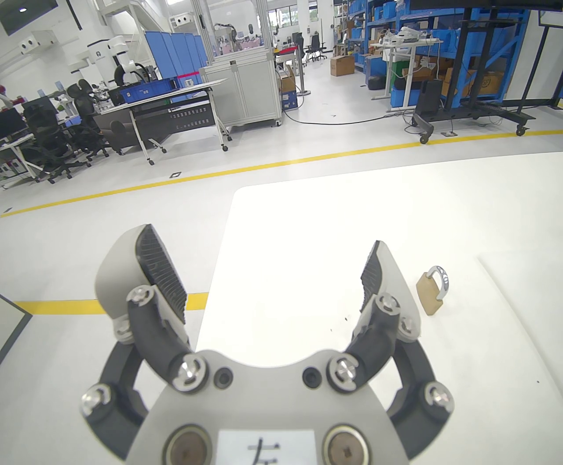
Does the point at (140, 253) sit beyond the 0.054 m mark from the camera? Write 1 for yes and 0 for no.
1

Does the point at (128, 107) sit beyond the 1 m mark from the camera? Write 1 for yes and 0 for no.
1

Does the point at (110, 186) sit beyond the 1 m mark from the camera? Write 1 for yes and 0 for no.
1

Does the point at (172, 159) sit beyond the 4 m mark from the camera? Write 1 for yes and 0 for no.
0

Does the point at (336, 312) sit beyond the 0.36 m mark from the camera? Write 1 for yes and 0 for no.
0

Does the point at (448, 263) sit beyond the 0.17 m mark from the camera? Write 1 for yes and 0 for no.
1

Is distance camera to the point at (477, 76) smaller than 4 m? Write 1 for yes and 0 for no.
1

